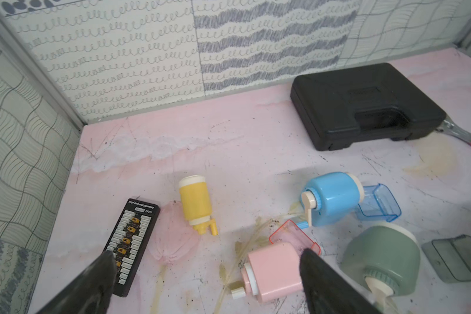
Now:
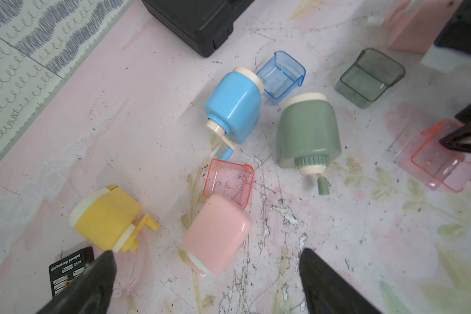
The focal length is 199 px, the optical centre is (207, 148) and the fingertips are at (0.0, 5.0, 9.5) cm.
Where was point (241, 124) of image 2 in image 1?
[331, 212]
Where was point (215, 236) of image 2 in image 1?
[276, 270]
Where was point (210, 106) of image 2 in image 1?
[316, 183]
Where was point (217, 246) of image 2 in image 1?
[273, 278]
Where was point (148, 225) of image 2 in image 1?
[211, 227]
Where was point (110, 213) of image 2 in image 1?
[204, 197]
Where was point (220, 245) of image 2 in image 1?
[276, 280]
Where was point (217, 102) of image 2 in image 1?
[322, 183]
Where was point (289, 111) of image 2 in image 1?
[380, 229]
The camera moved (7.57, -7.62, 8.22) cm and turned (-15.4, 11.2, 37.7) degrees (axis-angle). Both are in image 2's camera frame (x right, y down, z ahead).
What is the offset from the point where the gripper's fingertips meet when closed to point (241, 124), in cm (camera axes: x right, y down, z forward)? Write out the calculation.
Match in image 1: (331, 212)
Lens distortion: small
Without the rotation = (331, 212) rotated by (15.4, -11.2, -37.7) degrees = (280, 89)
Parallax in x = 280 − 241 = 39 px
Pixels from centre = 280 − 207 = 73 px
Depth = (focal length × move right − pixels from centre × move ahead) ÷ parallax = (199 × 7.57 − 73 × 8.22) ÷ 39 = (1506.43 − 600.06) ÷ 39 = 906.37 ÷ 39 = 23.2 cm
Right of the camera ≈ 4.0 cm
Down from the camera ≈ -2.6 cm
Offset = (right, down, depth) − fingertips = (4.0, -2.6, 23.2) − (0.0, 5.0, 9.5) = (4.0, -7.6, 13.7) cm
If I closed now, would that point be between the fingertips? no
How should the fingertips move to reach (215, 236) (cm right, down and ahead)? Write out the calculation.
Match in image 1: (276, 270)
Lens distortion: small
Without the rotation = (276, 270) rotated by (15.4, -11.2, -37.7) degrees = (268, 159)
Parallax in y = 159 − 236 = -77 px
Pixels from centre = 159 − 148 = 11 px
Depth = (focal length × move down − pixels from centre × move ahead) ÷ parallax = (199 × (-7.62) − 11 × 8.22) ÷ (-77) = (-1516.38 − 90.42) ÷ (-77) = -1606.8 ÷ (-77) = 20.9 cm
Right of the camera ≈ 0.8 cm
Down from the camera ≈ 8.6 cm
Offset = (right, down, depth) − fingertips = (0.8, 8.6, 20.9) − (0.0, 5.0, 9.5) = (0.8, 3.6, 11.4) cm
If I closed now, would that point be between the fingertips? no
